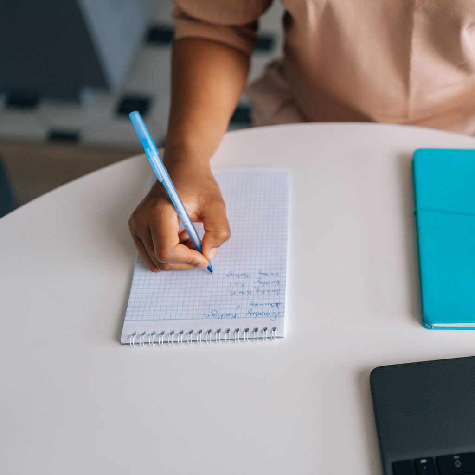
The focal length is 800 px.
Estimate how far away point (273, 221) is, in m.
0.735
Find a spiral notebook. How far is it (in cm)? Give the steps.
Location: (232, 277)
Edge pixels: (160, 345), (289, 174)
Span in pixels = sqrt((289 - 160)^2 + (345 - 174)^2) = 214 px
Actual span: about 18.5 cm
Distance from the camera = focal length * actual span / span in pixels = 800 * 18.5 / 214 = 69.2 cm
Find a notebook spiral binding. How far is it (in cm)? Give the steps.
Location: (199, 336)
Edge pixels: (131, 339), (274, 334)
Span in pixels = sqrt((274 - 131)^2 + (339 - 334)^2) = 143 px
Actual span: about 11.9 cm
Distance from the camera = focal length * actual span / span in pixels = 800 * 11.9 / 143 = 66.6 cm
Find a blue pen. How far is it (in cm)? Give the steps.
Location: (165, 179)
Edge pixels: (131, 112), (211, 273)
Span in pixels = sqrt((211 - 131)^2 + (273 - 112)^2) = 180 px
Actual span: about 15.2 cm
Distance from the camera = focal length * actual span / span in pixels = 800 * 15.2 / 180 = 67.6 cm
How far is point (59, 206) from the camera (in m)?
0.772
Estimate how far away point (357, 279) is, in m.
0.686
